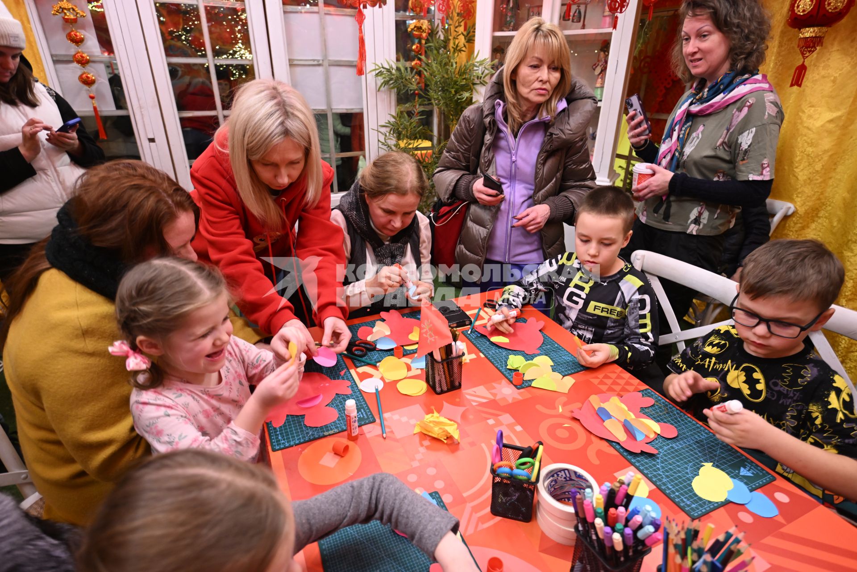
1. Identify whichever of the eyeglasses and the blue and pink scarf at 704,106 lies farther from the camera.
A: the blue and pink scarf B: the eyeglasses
A
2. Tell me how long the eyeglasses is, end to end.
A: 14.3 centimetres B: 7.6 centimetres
A
